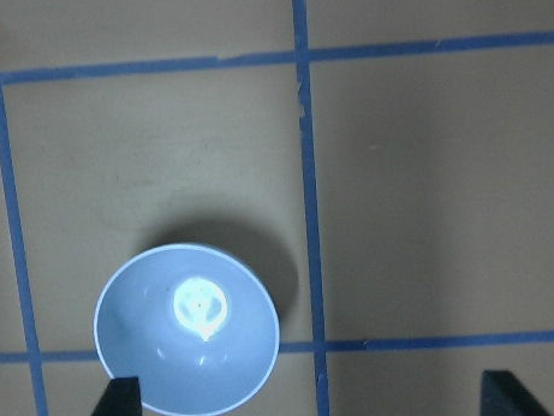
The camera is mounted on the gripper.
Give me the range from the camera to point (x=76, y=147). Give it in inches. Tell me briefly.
The depth of point (x=76, y=147) is 17.0 inches.
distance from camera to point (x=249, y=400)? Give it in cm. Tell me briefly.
In this image, the depth of point (x=249, y=400) is roughly 48.6 centimetres.
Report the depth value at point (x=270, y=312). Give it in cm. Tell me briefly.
Point (x=270, y=312) is at a depth of 43.2 centimetres.
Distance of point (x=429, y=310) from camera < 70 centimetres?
Yes
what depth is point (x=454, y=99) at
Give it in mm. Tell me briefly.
From the lens, point (x=454, y=99) is about 412 millimetres away.
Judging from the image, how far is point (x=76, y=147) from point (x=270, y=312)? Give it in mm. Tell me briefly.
Going straight from point (x=76, y=147) to point (x=270, y=312) covers 199 millimetres.
